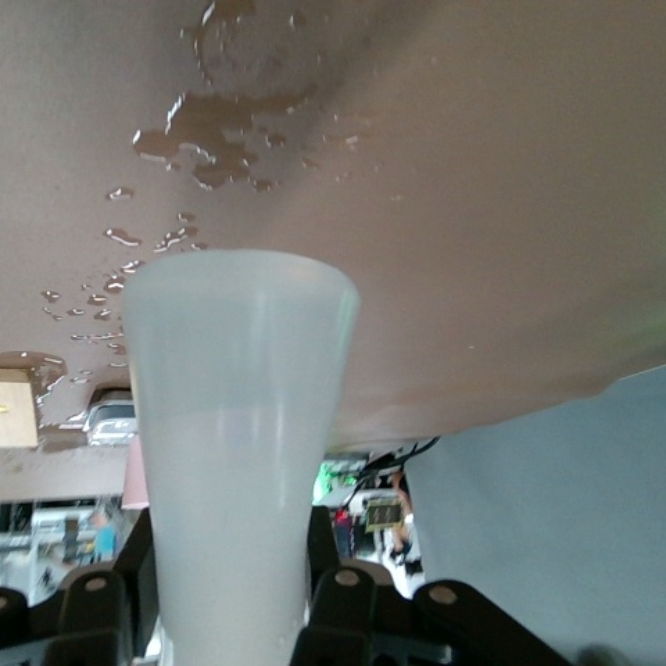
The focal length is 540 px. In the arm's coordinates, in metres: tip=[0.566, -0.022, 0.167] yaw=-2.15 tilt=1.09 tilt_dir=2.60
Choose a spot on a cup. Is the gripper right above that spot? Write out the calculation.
Cup: at (237, 333)
Spot straight below the gripper: (215, 102)
Offset right in the image ~ 0.006 m
Offset up in the image ~ 0.057 m (measured in the arm's xy plane; from this camera angle, the point appears below the landing spot)
Image right, in the arm's axes = (cos(yaw), sin(yaw)) = (cos(-2.15), sin(-2.15)) = (-0.547, -0.837)
Image up, in the arm's axes = (-sin(yaw), cos(yaw)) = (0.837, -0.547)
Move = offset right * image right + offset up * image up = 0.006 * (-0.547, -0.837) + 0.057 * (0.837, -0.547) = (0.044, -0.036) m
Target = tip + move = (0.566, -0.022) + (0.044, -0.036) = (0.610, -0.058) m
Distance to move = sqrt(0.044**2 + (-0.036)**2) = 0.057 m
Lined up (within 0.02 m)? 0.057 >= 0.02, so no
